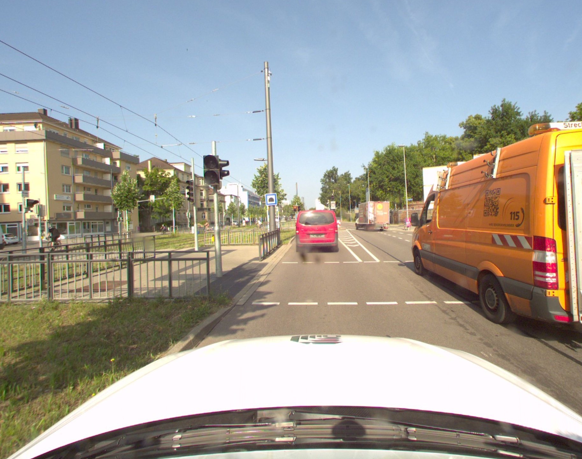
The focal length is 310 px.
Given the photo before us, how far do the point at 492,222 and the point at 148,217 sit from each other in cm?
7115

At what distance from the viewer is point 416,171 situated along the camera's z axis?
6029 centimetres

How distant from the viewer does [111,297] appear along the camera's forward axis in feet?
19.4

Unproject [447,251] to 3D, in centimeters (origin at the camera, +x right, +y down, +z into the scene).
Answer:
(309, 42, 585)

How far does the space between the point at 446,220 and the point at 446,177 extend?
0.92 meters

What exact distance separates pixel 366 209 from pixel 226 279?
2559 cm

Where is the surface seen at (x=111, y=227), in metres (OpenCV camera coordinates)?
(-32.36, -0.39, 58.93)

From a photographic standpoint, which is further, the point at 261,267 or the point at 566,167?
the point at 261,267

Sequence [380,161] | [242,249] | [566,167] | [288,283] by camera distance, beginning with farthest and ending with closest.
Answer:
[380,161], [242,249], [288,283], [566,167]

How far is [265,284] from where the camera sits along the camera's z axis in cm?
728

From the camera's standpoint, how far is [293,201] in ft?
184

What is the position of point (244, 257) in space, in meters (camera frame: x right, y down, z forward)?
(-1.73, 1.08, 12.10)

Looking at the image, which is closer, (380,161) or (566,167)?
(566,167)

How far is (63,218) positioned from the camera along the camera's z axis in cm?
4786

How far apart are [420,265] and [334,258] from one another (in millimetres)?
3935

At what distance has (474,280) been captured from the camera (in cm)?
483

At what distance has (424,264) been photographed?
24.3 feet

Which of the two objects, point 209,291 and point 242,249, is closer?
point 209,291

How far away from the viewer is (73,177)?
49.7 m

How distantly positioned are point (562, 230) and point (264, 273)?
21.8ft

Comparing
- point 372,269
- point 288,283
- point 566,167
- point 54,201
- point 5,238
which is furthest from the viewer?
point 54,201

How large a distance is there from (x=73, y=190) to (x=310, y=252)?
50.5 m

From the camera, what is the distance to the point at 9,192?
150 ft
